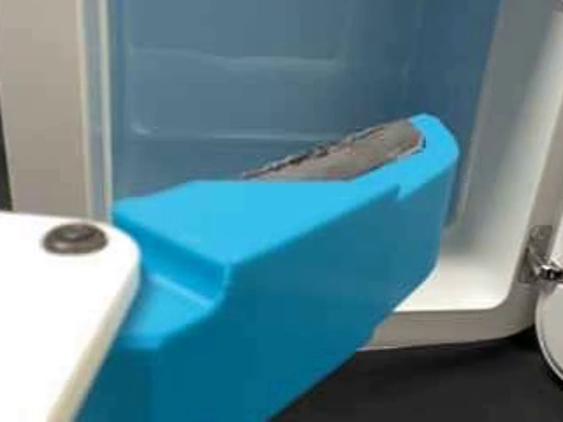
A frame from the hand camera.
**How far is the chamber at (x=305, y=13) from me, looking through this camera? Answer in cm. Use a full sentence. Not visible? Then just say 'N/A'.**
By my estimate, the chamber at (x=305, y=13) is 51.3 centimeters from the camera.

**Please tell me the depth of the point at (x=350, y=373) as seen from the camera. Answer in cm. Use a full sentence.**
In camera coordinates, the point at (x=350, y=373) has a depth of 37.5 centimeters.

